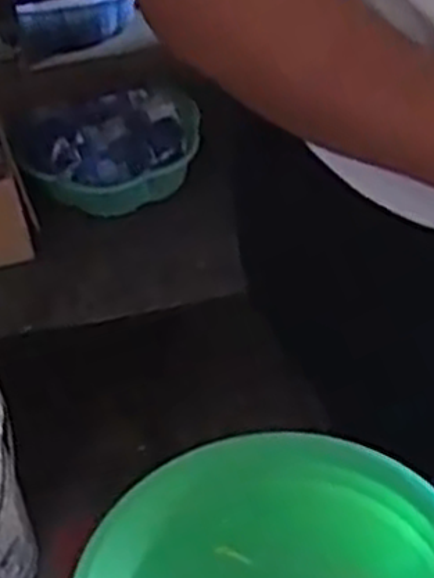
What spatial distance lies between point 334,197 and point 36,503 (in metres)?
0.61

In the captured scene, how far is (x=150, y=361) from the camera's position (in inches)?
56.21

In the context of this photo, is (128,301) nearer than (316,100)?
No

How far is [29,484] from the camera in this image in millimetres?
1453

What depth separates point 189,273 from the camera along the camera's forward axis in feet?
4.65

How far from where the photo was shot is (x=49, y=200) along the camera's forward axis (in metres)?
1.41

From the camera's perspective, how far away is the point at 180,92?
4.820 feet

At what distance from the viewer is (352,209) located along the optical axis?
130.2cm

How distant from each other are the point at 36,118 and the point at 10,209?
13.4 centimetres

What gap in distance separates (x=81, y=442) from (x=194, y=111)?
0.49 meters

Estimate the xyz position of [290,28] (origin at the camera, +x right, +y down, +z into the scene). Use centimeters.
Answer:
(4.0, -14.0, 57.8)

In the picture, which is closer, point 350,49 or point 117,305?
point 350,49

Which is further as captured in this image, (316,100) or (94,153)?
(94,153)

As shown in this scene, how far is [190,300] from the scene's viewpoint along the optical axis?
1.42 meters

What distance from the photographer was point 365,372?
1363mm

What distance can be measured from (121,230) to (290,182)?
0.800ft

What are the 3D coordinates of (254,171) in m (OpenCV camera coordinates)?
(0.051, -0.155, 1.399)

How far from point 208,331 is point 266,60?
2.824 feet

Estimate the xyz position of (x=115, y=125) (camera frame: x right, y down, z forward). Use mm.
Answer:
(-137, -220, 1443)

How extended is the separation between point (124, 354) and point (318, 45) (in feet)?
2.93

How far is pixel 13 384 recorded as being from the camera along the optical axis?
1.40m
